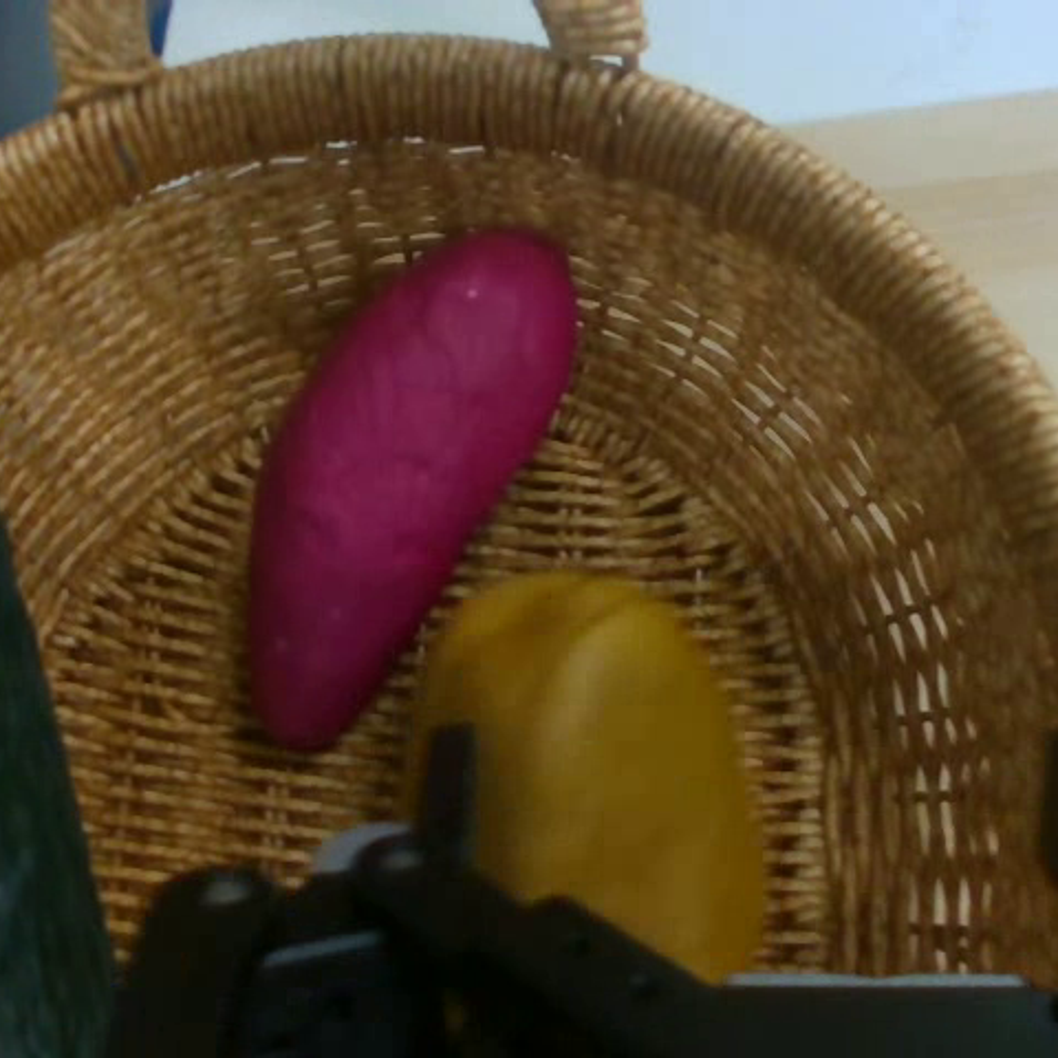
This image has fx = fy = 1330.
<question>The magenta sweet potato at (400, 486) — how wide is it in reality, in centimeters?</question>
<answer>4.4 centimeters or so.</answer>
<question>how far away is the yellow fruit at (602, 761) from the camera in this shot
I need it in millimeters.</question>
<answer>Its depth is about 217 millimeters.</answer>
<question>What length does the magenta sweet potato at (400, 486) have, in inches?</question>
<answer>4.1 inches end to end.</answer>
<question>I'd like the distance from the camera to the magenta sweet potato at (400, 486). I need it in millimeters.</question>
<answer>I'd say 248 millimeters.</answer>
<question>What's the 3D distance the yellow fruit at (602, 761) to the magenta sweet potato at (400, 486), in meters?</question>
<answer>roughly 0.066 meters</answer>
